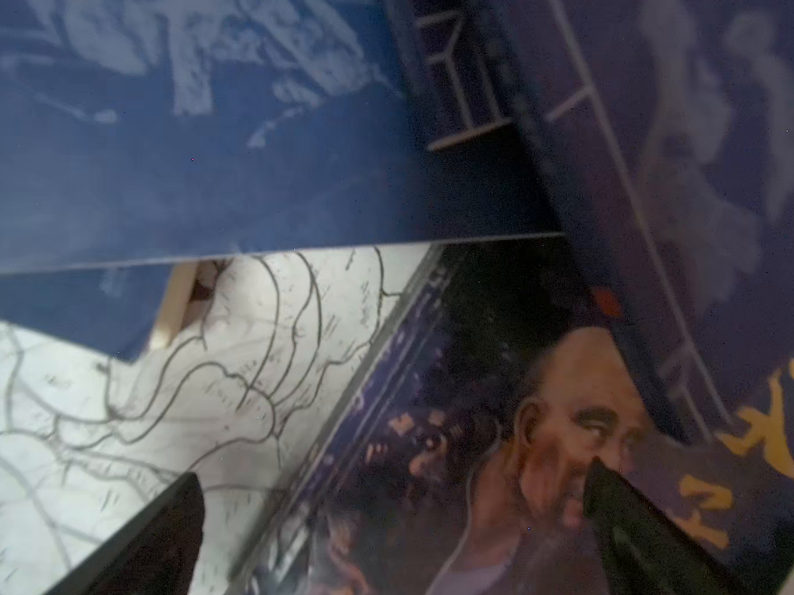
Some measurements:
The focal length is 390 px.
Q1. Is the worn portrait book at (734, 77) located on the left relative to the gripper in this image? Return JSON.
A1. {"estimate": false}

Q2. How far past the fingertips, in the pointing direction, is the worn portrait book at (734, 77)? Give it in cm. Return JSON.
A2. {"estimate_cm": 1.4}

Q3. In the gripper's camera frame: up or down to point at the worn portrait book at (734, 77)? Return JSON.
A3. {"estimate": "up"}

